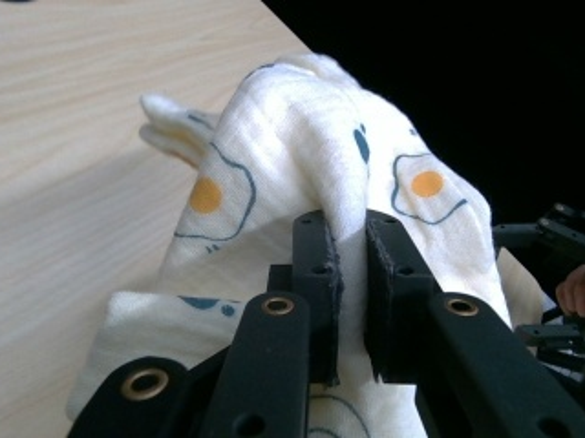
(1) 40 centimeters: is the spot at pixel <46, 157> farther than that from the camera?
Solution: no
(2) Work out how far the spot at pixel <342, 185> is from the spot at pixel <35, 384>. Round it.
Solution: 17 centimeters
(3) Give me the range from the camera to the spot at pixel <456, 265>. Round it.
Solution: 12 centimeters
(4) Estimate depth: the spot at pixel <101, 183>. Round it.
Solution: 25 centimeters
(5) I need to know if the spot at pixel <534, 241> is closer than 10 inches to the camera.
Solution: no
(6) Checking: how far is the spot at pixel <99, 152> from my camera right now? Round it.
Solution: 26 centimeters
